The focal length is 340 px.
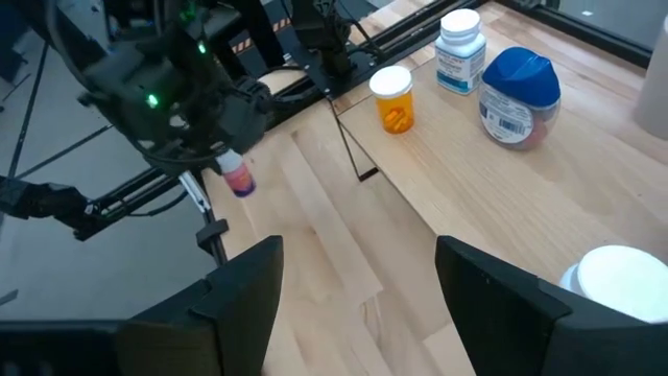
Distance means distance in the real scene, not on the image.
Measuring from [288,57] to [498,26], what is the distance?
1.496ft

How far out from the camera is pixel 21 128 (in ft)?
9.869

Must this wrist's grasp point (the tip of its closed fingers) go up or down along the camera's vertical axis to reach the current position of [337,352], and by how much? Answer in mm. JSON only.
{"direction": "down", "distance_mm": 188}

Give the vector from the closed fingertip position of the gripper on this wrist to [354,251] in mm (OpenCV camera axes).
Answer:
(25, 71, 392)

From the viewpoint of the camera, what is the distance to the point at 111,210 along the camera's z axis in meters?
0.697

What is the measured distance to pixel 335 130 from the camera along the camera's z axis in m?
0.650

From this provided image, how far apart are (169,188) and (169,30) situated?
18.07 inches

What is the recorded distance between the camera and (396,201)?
1.730ft

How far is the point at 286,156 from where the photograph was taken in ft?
2.138

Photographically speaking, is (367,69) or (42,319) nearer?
(367,69)

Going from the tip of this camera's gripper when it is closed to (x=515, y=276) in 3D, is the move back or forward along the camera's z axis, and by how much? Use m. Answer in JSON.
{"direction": "back", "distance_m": 0.033}

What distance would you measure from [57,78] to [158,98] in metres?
4.189

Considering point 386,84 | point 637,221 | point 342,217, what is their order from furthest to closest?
point 342,217, point 386,84, point 637,221

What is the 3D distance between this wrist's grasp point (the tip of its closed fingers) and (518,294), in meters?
0.050

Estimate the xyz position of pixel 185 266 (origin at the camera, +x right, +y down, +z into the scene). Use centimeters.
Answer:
(-69.4, 36.6, 162.2)

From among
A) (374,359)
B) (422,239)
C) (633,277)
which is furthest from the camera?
(422,239)

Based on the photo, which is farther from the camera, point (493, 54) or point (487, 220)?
point (493, 54)

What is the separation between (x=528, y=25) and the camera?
654 millimetres

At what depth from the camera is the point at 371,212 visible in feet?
1.735

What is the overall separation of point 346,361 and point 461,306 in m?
0.379

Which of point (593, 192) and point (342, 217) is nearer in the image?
point (593, 192)

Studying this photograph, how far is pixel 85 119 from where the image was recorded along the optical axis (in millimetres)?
2762

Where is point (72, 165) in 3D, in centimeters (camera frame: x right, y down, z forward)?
(-186.3, -18.1, 243.1)

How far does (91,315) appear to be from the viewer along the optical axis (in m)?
1.622

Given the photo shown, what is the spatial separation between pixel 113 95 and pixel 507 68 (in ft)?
1.123

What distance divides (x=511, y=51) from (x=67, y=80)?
4182mm

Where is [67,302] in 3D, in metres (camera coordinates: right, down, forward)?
(-1.341, 0.571, 1.715)
